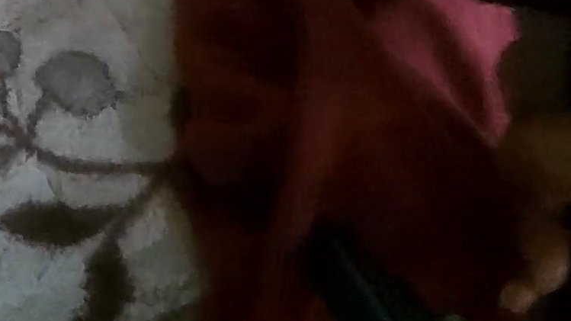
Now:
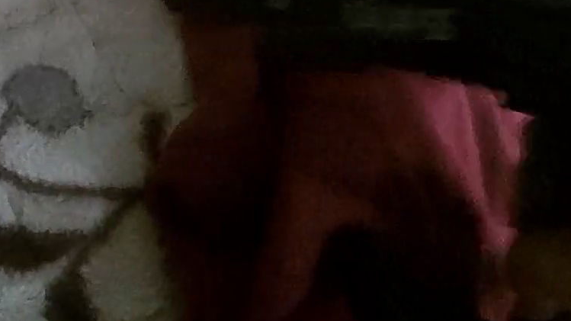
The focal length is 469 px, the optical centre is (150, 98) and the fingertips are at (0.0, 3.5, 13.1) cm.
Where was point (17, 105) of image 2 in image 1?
[51, 91]
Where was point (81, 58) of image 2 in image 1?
[111, 42]
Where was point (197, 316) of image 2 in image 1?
[225, 281]
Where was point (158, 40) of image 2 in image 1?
[183, 21]
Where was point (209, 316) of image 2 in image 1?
[237, 281]
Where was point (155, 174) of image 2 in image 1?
[181, 149]
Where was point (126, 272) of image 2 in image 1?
[161, 242]
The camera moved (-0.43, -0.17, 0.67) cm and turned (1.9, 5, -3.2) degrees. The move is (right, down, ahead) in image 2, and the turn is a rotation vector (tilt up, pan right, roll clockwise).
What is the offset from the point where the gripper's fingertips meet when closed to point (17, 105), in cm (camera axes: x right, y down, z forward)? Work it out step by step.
Match in image 1: (51, 91)
Lens distortion: too large to triangulate
Depth by eye ≈ 13.8 cm
Right of the camera = (x − centre x) × depth / focal length = (17 − 150) × 13.8 / 469 = -3.9 cm
Down from the camera = (y − centre y) × depth / focal length = (105 − 98) × 13.8 / 469 = 0.2 cm
Offset = (right, down, depth) − fingertips = (-3.9, 0.2, 13.8) − (0.0, 3.5, 13.1) = (-3.9, -3.3, 0.7) cm
Would the fingertips close on that exact spot? no
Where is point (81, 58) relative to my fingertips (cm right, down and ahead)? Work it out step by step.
Match in image 1: (111, 42)
Lens distortion: small
With the camera's turn undone = (111, 42) rotated by (-1.9, -5, 3.2) degrees = (72, 54)
Shift in x = 72 − 81 = -9 px, too small to triangulate
Depth by eye ≈ 15.7 cm
Right of the camera = (x − centre x) × depth / focal length = (81 − 150) × 15.7 / 469 = -2.3 cm
Down from the camera = (y − centre y) × depth / focal length = (58 − 98) × 15.7 / 469 = -1.3 cm
Offset = (right, down, depth) − fingertips = (-2.3, -1.3, 15.7) − (0.0, 3.5, 13.1) = (-2.3, -4.8, 2.6) cm
Would the fingertips close on that exact spot? no
